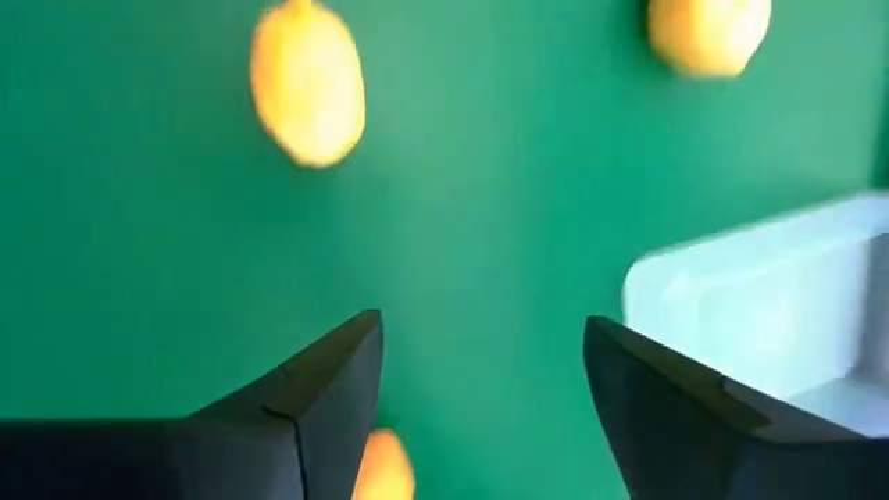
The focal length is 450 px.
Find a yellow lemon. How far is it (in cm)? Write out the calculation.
Position in the image: (307, 84)
Edge pixels: (253, 92), (360, 74)
Apparent size = √((360 - 253)² + (92 - 74)²) = 109 px
Real size ≈ 4.5 cm
Distance = focal length × real size / apparent size = 450 × 4.5 / 109 = 18.6 cm
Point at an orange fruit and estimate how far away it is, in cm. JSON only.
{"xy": [384, 479], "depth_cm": 23.8}
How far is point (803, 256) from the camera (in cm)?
35.8
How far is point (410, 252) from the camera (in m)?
0.26
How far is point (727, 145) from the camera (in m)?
0.31
